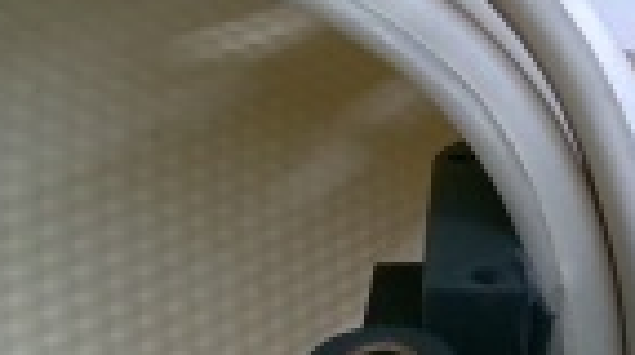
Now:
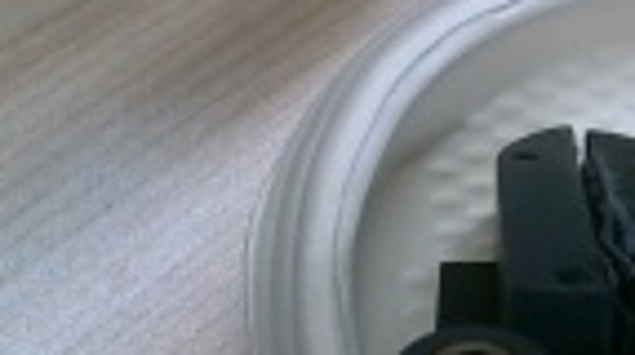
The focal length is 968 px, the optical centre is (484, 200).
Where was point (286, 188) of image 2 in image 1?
hidden
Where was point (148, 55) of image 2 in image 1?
out of view
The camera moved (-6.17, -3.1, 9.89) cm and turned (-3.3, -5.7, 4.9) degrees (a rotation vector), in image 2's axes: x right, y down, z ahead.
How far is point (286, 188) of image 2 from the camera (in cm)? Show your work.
In image 1: hidden, so can't triangulate
Depth by eye ≈ 12.8 cm
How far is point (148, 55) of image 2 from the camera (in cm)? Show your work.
In image 1: out of view, so can't triangulate
Depth by eye ≈ 13.9 cm
